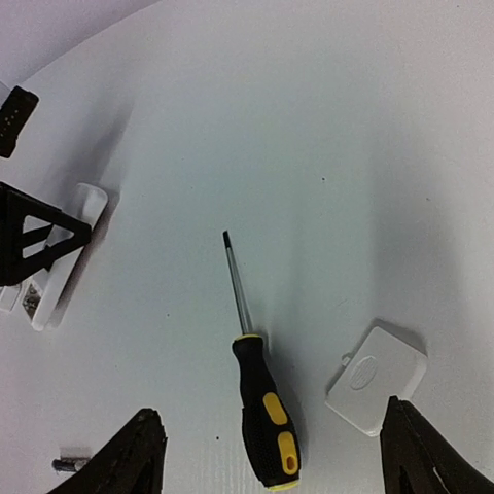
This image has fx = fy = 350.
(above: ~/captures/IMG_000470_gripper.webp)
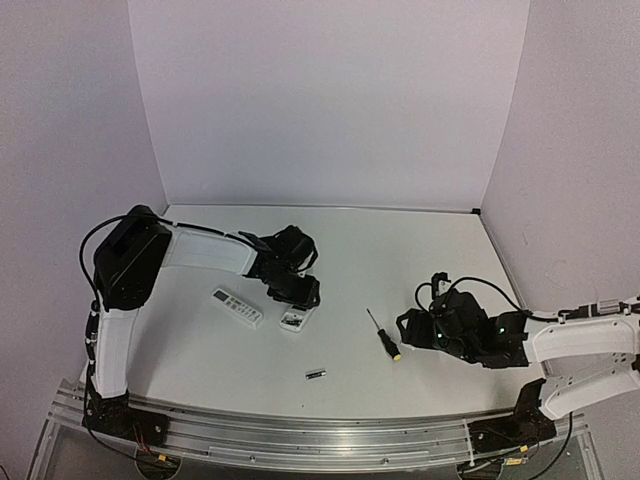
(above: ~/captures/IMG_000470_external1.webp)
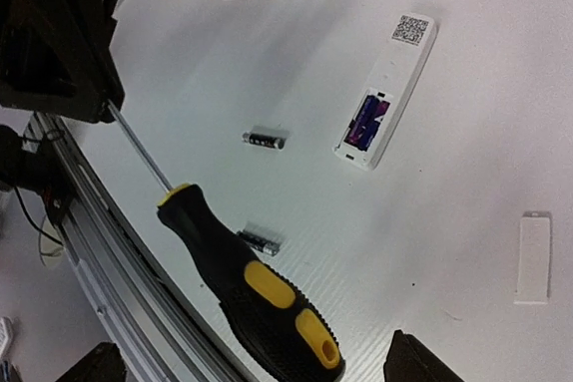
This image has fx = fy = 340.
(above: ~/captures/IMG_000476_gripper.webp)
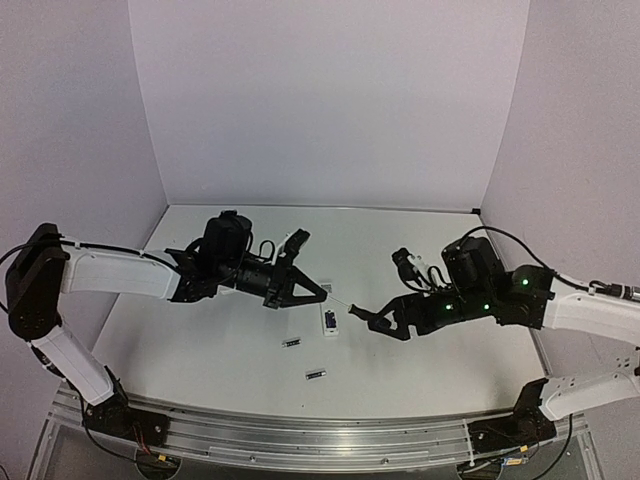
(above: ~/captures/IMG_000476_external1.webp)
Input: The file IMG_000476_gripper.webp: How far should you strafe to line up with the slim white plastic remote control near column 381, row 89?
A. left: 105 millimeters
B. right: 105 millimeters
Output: B. right: 105 millimeters
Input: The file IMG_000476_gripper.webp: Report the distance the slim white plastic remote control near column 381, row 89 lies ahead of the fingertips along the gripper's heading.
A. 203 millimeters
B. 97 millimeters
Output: A. 203 millimeters
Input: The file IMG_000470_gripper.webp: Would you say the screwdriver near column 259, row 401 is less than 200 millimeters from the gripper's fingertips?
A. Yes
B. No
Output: A. Yes
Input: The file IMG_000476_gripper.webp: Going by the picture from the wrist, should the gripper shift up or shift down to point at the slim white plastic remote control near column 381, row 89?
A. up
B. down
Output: A. up
